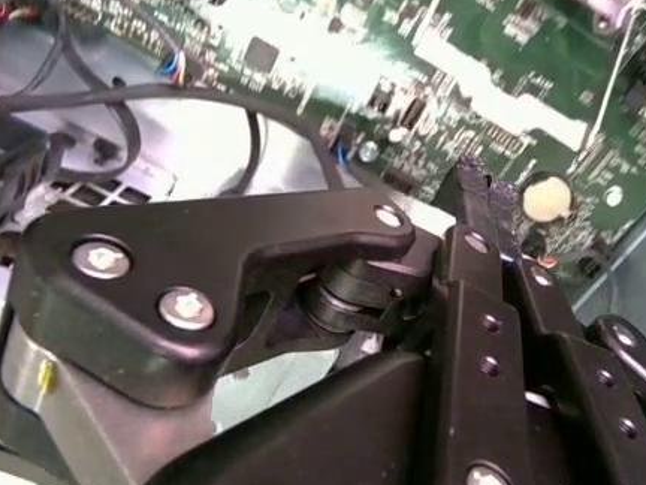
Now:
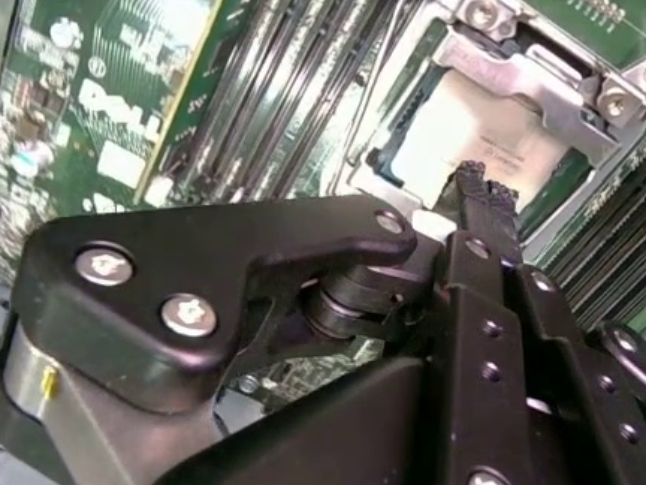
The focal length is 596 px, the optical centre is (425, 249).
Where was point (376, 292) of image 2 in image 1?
moved
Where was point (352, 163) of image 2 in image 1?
out of view
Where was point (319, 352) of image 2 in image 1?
on the gripper
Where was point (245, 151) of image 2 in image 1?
out of view
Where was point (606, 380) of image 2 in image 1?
on the gripper
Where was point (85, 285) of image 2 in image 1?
on the gripper
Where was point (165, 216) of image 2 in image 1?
on the gripper
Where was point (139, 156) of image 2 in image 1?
out of view
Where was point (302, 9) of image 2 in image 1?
out of view
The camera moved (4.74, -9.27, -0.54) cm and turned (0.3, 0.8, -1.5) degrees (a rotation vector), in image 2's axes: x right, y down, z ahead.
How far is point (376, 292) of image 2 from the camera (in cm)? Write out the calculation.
In image 1: it moved, so can't triangulate
Depth ≈ 11.0 cm
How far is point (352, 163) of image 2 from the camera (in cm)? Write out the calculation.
In image 1: out of view, so can't triangulate
Depth ≈ 18.6 cm
